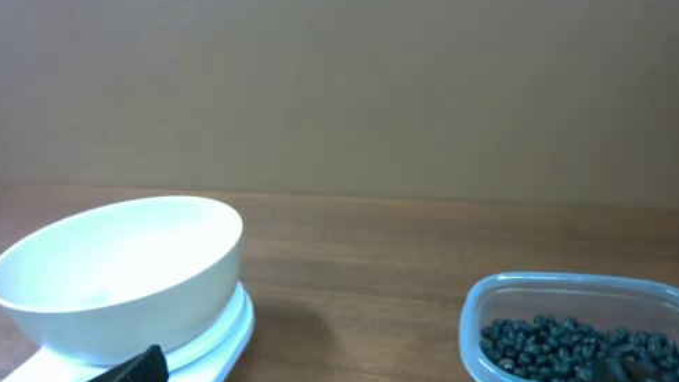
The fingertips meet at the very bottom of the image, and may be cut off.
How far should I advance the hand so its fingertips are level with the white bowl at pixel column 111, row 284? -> 25cm
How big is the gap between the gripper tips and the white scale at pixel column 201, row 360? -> 28cm
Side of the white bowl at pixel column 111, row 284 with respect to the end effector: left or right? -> left
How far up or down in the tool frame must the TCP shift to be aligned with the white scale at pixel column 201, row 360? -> 16cm down
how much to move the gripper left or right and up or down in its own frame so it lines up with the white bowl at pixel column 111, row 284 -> 24cm left, then 14cm down
